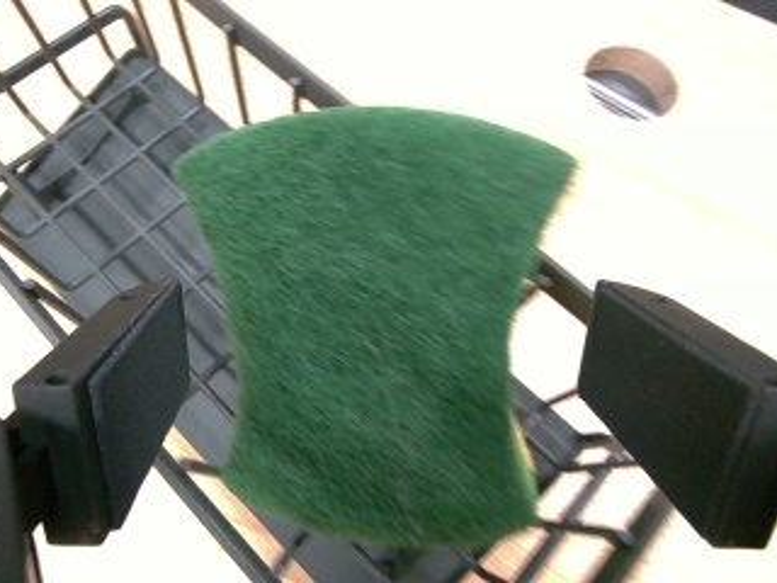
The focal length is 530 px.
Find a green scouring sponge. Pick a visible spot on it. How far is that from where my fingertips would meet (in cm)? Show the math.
Where the fingertips would meet: at (383, 321), depth: about 11.2 cm
Green scouring sponge: at (372, 207), depth: about 10.1 cm
Forward = object depth - fingertip depth = 10.1 - 11.2 = -1.1 cm
Right of the fingertips: about -0.3 cm
Down from the fingertips: about -2.3 cm
Total distance = sqrt(forward^2 + right^2 + down^2) = sqrt((-1.1)^2 + (-0.3)^2 + (-2.3)^2) = 2.6 cm
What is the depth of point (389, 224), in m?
0.101
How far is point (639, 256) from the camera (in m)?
0.236
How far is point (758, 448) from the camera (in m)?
0.064
